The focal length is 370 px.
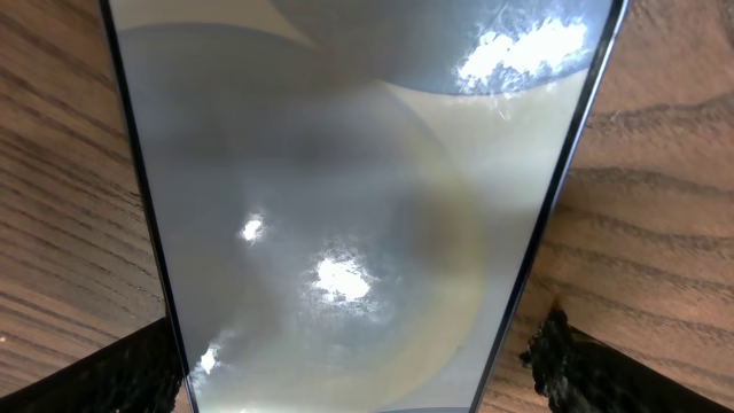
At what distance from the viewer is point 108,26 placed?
0.062 metres

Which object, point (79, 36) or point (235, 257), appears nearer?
point (79, 36)

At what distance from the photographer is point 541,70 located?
0.063m

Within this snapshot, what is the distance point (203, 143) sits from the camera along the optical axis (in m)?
0.070

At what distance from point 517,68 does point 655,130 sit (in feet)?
0.100

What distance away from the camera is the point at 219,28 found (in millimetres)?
61

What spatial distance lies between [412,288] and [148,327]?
6.1 cm

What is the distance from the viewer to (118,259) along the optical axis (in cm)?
8.4

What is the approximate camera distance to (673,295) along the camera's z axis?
88mm

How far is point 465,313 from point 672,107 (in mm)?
59

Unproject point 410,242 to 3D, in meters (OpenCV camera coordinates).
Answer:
(0.009, 0.008, 0.080)

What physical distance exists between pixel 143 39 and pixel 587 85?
0.077 metres

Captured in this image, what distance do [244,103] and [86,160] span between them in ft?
0.116

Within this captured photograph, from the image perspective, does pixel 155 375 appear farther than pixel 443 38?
Yes

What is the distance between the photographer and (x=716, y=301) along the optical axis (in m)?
0.089

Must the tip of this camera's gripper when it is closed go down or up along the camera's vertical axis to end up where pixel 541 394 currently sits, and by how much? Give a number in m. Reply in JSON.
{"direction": "down", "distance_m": 0.019}

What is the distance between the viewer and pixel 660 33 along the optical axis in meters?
0.062

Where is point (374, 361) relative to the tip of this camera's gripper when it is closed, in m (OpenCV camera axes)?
(0.003, 0.007, 0.003)

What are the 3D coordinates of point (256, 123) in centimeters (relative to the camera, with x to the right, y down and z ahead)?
(-2.0, -1.5, 6.8)

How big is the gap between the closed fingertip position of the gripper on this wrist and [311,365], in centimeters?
1.7

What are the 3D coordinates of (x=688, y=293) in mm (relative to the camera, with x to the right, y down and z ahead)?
(77, 20, 88)

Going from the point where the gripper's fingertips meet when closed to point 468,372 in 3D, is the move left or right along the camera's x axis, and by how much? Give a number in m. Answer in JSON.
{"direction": "right", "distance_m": 0.028}

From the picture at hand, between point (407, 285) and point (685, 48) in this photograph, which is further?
point (407, 285)

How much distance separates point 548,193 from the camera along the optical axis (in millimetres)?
75
